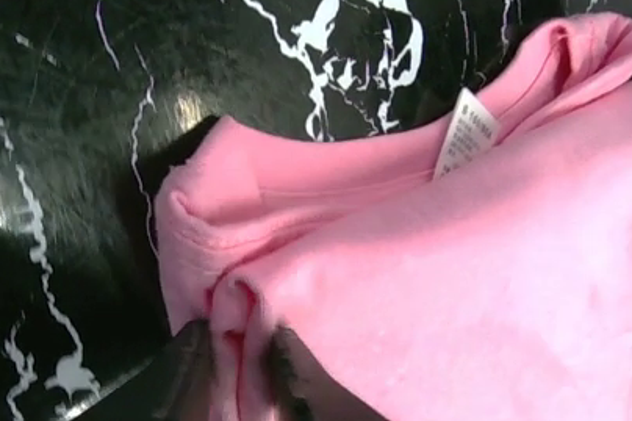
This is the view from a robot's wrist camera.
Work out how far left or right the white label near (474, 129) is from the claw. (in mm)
Right 76 mm.
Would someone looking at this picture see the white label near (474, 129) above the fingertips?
Yes.
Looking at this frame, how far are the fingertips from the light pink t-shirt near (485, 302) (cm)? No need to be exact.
~9 cm.
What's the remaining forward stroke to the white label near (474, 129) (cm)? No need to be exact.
~8 cm.
